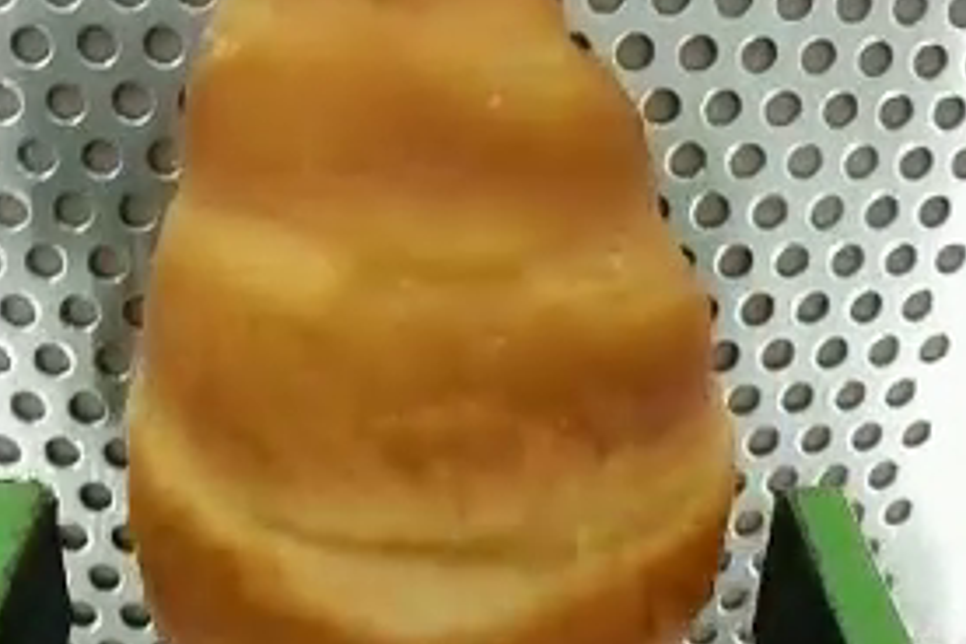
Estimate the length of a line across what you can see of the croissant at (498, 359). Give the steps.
Actual size ≈ 6.3 cm
Edges: (127, 425), (713, 322)
Apparent size = sqrt((713 - 127)^2 + (425 - 322)^2) = 595 px
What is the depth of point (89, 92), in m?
0.150
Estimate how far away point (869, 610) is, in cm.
10.9
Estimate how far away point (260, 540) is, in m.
0.119
